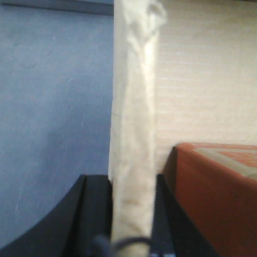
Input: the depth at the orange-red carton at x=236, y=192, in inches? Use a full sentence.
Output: The orange-red carton at x=236, y=192 lies at roughly 5.3 inches from the camera.
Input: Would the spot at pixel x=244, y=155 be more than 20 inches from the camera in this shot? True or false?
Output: false
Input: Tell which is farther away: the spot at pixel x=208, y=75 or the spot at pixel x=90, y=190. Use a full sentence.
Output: Of the spot at pixel x=208, y=75 and the spot at pixel x=90, y=190, the more remote from the camera is the spot at pixel x=208, y=75.
